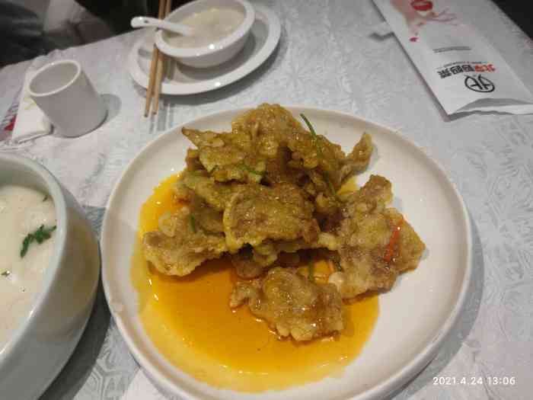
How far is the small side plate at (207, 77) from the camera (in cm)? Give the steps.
Edges: (129, 72), (281, 35)
True size ≈ 19.9 cm
Size in the image = √((281 - 129)² + (72 - 35)²) = 156 px
Focal length ≈ 370 px
Distance from the camera = focal length · true size / size in the image = 370 · 19.9 / 156 = 47.2 cm
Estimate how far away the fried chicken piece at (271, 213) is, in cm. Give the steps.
Edges: (222, 223), (318, 223)
True size ≈ 7.2 cm
Size in the image = 318 - 222 = 96 px
Distance from the camera = focal length · true size / size in the image = 370 · 7.2 / 96 = 27.8 cm
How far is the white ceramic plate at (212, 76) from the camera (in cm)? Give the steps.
Edges: (129, 72), (281, 35)
True size ≈ 19.9 cm
Size in the image = √((281 - 129)² + (72 - 35)²) = 156 px
Distance from the camera = focal length · true size / size in the image = 370 · 19.9 / 156 = 47.2 cm
